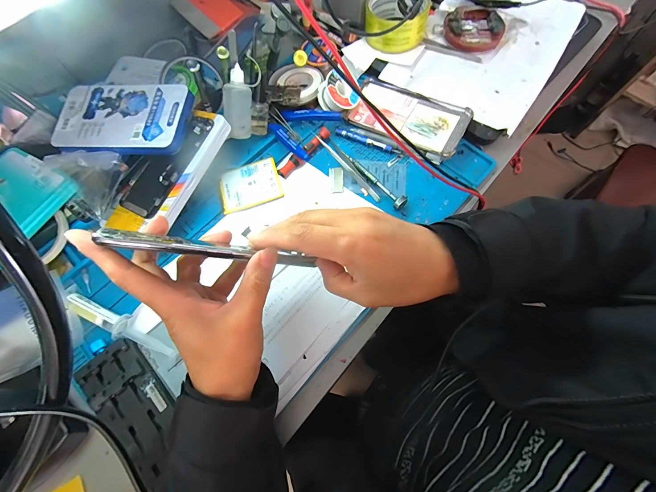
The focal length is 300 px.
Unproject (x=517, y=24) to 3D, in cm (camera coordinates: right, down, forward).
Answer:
(29.1, -33.9, 45.3)

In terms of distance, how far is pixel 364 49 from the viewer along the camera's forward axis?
44.2 centimetres

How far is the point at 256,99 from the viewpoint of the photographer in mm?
396

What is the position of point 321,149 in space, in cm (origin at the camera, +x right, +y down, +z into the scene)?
(-1.0, -13.6, 41.9)

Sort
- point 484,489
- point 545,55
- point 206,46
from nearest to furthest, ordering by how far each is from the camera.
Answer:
point 484,489
point 545,55
point 206,46

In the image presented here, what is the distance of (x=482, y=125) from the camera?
0.405m

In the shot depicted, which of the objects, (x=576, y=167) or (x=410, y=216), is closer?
(x=410, y=216)

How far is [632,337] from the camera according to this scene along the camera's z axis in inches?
8.00

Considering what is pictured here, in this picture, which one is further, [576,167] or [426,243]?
[576,167]

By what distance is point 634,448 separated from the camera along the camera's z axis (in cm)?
15.1

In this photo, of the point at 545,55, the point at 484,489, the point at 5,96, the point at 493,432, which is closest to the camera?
the point at 484,489

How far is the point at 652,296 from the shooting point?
224 mm

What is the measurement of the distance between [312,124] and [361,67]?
115mm

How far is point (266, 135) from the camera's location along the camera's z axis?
1.408ft

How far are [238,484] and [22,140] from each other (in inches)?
18.99

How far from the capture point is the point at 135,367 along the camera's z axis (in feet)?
1.015

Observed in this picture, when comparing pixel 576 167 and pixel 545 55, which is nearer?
pixel 545 55

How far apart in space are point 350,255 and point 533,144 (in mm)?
1498

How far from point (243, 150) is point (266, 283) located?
0.271m

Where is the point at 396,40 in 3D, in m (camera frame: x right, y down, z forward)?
(0.100, -0.299, 0.429)

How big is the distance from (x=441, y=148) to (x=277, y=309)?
0.972ft

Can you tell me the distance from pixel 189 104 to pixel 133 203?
0.456ft

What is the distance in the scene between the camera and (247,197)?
0.387 metres
